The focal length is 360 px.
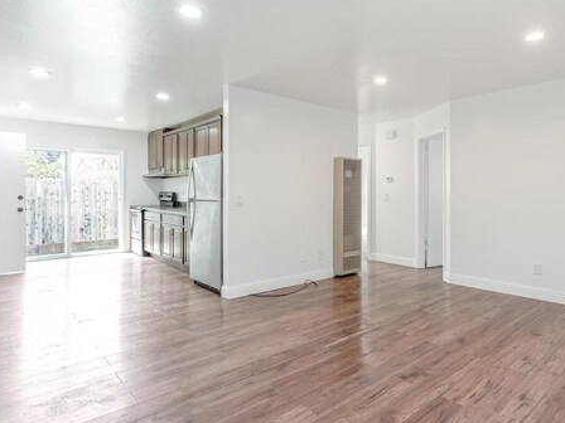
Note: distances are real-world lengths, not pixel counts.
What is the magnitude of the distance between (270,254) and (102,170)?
15.9 ft

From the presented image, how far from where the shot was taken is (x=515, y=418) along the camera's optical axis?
1.90 m

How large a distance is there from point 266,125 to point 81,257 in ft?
16.3

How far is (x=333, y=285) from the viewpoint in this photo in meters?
4.89

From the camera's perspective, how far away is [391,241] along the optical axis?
240 inches

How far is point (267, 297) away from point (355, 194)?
205 cm

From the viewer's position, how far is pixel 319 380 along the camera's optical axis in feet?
7.98

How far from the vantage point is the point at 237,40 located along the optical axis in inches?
119

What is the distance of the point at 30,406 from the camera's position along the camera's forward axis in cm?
238

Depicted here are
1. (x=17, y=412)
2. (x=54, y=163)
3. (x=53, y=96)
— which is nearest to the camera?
(x=17, y=412)

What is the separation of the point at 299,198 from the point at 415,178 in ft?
6.52

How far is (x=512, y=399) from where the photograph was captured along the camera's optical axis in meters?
2.06

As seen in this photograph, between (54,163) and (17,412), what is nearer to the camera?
(17,412)

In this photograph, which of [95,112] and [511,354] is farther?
[95,112]

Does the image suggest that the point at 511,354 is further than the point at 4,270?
No

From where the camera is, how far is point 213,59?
3483mm

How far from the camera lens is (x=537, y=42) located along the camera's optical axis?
267 centimetres

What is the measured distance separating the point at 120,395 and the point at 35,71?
3.47 meters

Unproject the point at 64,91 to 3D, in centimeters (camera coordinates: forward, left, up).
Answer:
(490, 268, 153)

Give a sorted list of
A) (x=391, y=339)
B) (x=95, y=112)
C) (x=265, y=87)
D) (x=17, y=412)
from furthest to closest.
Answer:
(x=95, y=112) → (x=265, y=87) → (x=391, y=339) → (x=17, y=412)

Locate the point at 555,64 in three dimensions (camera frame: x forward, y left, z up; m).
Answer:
(3.13, -2.66, 1.43)

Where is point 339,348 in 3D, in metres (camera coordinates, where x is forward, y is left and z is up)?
(2.90, -0.47, -1.07)

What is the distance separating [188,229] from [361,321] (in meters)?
3.15
